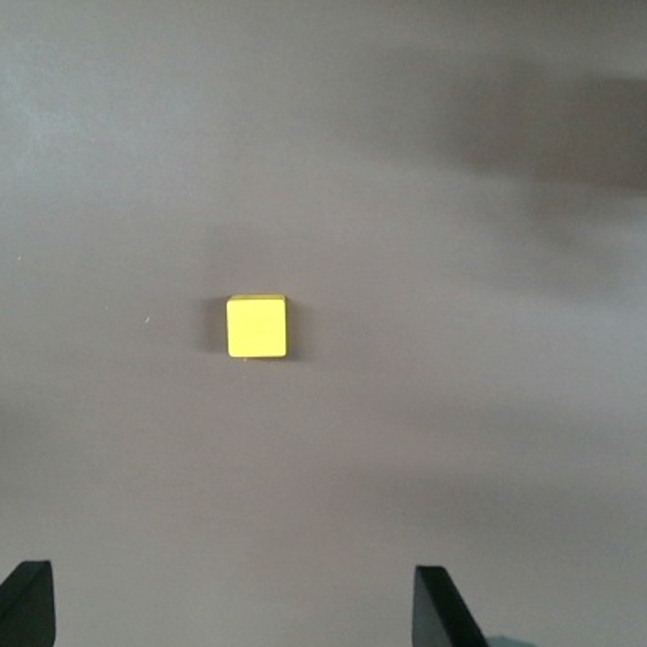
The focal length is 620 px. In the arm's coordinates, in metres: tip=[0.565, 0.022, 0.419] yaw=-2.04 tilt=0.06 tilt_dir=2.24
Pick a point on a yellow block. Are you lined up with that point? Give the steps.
Yellow block: at (256, 316)
Going straight down, the gripper lands at: (273, 356)
Error right in the picture ~ -0.015 m
Error up in the picture ~ 0.034 m
Picture right, in the arm's axes = (cos(yaw), sin(yaw)) = (cos(-2.04), sin(-2.04)) = (-0.452, -0.892)
Picture up, in the arm's axes = (-sin(yaw), cos(yaw)) = (0.892, -0.452)
Move = error right * picture right + error up * picture up = -0.015 * (-0.452, -0.892) + 0.034 * (0.892, -0.452) = (0.037, -0.002) m
Target = tip + move = (0.565, 0.022) + (0.037, -0.002) = (0.602, 0.020) m
Distance to move = sqrt(0.037**2 + (-0.002)**2) = 0.037 m
Lined up (within 0.02 m)? 0.037 >= 0.02, so no
